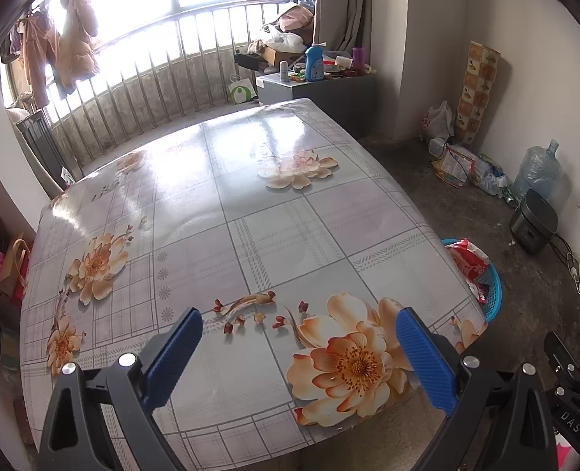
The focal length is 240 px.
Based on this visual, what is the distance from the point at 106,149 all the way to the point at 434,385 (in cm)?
253.8

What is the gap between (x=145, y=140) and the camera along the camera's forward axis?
161.0 centimetres

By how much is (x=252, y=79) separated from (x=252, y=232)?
7.198 ft

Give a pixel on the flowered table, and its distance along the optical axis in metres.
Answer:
(234, 225), 0.260 metres

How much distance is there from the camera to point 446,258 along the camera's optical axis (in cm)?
21.6

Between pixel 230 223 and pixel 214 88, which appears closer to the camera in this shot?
pixel 230 223

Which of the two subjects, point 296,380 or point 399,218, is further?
point 399,218

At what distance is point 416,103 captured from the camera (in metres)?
1.097

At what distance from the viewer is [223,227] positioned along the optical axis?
0.852ft

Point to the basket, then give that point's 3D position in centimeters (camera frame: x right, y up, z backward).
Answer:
(493, 291), at (52.7, -13.9, -44.1)

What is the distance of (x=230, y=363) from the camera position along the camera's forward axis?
0.539 feet

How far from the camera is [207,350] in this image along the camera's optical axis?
0.172 m

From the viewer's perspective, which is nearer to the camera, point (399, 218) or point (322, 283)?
point (322, 283)

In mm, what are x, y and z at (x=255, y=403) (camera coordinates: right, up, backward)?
(-26, -122, -142)

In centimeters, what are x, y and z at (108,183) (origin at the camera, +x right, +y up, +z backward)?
(-35.8, 10.7, -36.3)

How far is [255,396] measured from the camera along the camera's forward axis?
146 mm

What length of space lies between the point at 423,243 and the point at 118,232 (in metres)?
0.384

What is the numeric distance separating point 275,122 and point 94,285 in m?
0.406

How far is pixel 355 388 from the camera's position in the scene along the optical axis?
145mm
